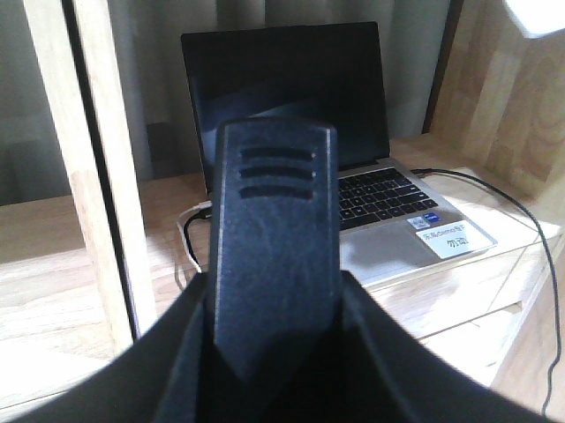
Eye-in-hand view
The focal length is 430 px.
- sensor-to-stapler located at (274, 220) distance: 0.097 m
- camera-to-spot at (297, 49) distance: 0.630 m
- direct distance the stapler located at (274, 220)–the spot at (297, 49): 0.575 m
- camera-to-spot at (199, 204) distance: 0.587 m
- the spot at (56, 163) depth (from camera): 0.699 m
